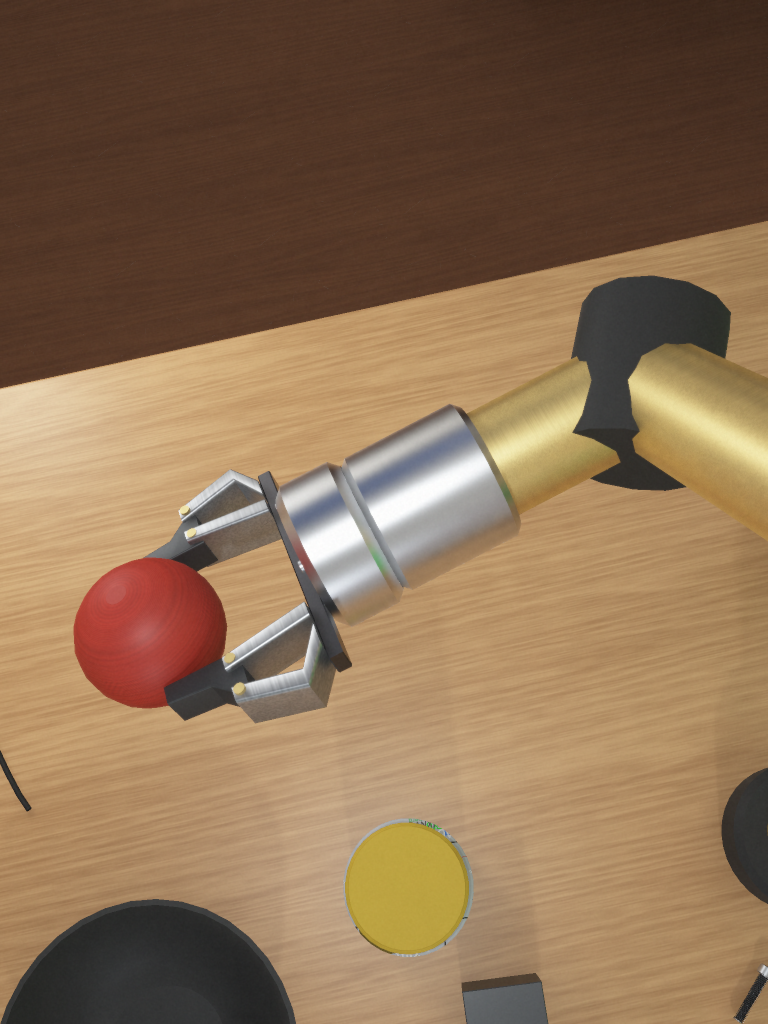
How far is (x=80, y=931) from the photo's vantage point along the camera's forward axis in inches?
22.06

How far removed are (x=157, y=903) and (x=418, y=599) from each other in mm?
231

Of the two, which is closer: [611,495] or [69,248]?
[611,495]

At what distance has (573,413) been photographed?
400mm

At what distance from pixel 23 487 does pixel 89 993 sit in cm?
31.6

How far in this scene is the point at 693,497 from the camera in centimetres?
66.3

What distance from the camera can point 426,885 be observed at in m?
0.510

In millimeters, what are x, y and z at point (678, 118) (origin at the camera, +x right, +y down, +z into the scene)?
(517, -691, 1830)

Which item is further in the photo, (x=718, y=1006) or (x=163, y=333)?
(x=163, y=333)

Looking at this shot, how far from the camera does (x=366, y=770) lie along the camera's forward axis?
0.622m

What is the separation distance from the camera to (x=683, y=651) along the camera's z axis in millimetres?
633

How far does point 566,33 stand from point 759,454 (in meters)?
1.810

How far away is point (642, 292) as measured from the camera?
0.404 metres

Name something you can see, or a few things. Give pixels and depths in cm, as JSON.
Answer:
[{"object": "jar", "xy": [408, 887], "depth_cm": 51.0}]

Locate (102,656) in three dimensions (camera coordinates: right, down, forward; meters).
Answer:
(-0.107, 0.055, 0.396)

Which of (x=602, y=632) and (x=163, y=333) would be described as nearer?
(x=602, y=632)

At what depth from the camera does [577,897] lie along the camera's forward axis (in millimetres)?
593

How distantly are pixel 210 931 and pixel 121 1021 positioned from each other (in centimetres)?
7.7
